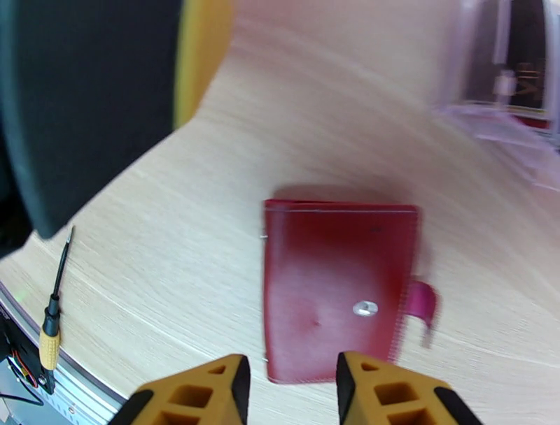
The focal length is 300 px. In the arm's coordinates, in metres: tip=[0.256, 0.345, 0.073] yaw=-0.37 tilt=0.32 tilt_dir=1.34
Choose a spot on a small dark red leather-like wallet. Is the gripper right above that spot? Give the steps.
Small dark red leather-like wallet: pixel (341, 288)
Going straight down, the gripper lands at: (299, 302)
Gap right in the picture ≈ 0.020 m
Gap up in the picture ≈ 0.007 m
Picture right, in the arm's axes = (cos(yaw), sin(yaw)) = (cos(-0.37), sin(-0.37)) = (0.932, -0.362)
Picture up, in the arm's axes = (-sin(yaw), cos(yaw)) = (0.362, 0.932)
Move = gap right * picture right + gap up * picture up = 0.020 * (0.932, -0.362) + 0.007 * (0.362, 0.932) = (0.021, -0.001) m
Target = tip + move = (0.256, 0.345) + (0.021, -0.001) = (0.277, 0.344) m
Length of the move = sqrt(0.021^2 + (-0.001)^2) = 0.021 m
Lined up (within 0.02 m)? 0.021 >= 0.02, so no
